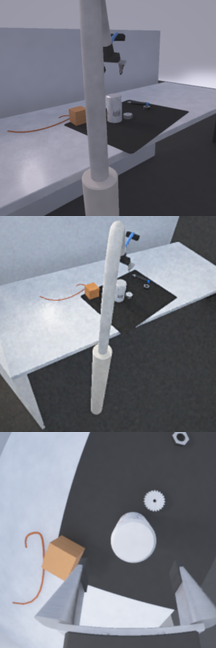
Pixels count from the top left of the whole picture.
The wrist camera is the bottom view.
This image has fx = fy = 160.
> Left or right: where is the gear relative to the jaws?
To bring the tool in line with the gear, nudge it right.
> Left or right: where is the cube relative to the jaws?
To bring the tool in line with the cube, nudge it left.
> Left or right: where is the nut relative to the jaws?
To bring the tool in line with the nut, nudge it right.
